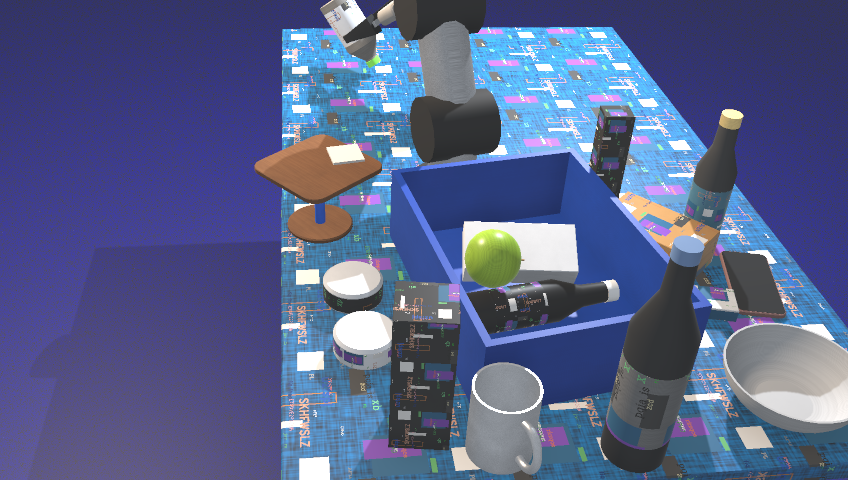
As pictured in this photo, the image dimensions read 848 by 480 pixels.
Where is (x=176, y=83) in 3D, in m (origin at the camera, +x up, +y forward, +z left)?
(0.575, 3.191, 0.909)

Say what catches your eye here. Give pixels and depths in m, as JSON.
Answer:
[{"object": "tile", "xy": [345, 154], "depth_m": 1.340}, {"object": "mug", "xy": [503, 431], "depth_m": 0.955}]

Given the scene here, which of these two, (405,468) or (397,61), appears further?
(397,61)

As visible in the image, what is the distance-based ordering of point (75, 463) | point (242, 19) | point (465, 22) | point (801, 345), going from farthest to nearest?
point (242, 19) → point (75, 463) → point (465, 22) → point (801, 345)

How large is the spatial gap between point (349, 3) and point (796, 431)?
3.846 feet

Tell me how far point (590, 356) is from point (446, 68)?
52.2 centimetres

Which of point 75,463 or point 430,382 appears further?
point 75,463

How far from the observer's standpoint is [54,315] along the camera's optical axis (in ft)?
7.000

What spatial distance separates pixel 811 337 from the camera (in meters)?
1.140

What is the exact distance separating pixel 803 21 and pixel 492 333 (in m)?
3.472

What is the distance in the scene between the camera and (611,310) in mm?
1240

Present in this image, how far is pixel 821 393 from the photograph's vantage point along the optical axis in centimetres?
111.6

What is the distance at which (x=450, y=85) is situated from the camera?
1.344 m

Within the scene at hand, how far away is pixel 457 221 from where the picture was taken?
1.382m

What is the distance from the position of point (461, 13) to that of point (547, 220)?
0.358 metres

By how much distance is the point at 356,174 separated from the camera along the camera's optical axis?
1302mm

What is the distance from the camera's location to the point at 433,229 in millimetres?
1377

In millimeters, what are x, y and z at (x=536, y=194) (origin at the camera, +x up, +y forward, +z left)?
(73, 1399, -181)
